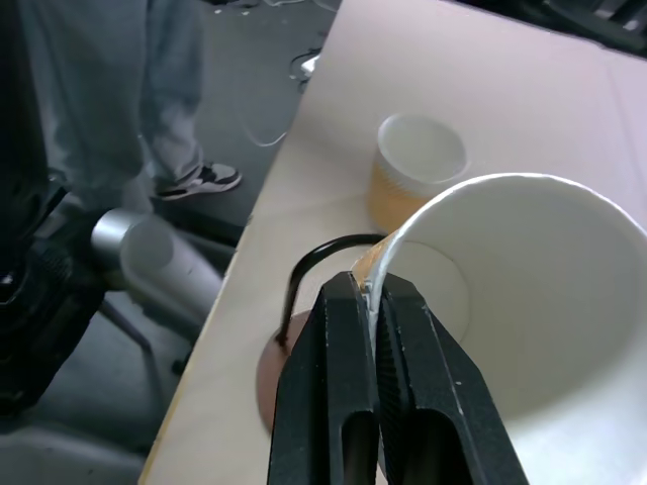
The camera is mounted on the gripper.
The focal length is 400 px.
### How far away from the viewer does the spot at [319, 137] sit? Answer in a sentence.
Its depth is about 40.9 centimeters.

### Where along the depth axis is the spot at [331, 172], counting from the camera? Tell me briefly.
About 38.5 centimeters from the camera.

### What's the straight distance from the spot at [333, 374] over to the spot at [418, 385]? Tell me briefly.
roughly 1.3 centimeters

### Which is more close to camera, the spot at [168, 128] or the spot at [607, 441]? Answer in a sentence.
Pretty sure it's the spot at [607, 441].

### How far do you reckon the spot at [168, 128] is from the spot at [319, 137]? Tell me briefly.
Looks like 68.4 centimeters.

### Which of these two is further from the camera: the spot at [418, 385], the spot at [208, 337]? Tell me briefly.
The spot at [208, 337], by depth.

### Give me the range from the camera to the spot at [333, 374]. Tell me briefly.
6.1 centimeters from the camera.

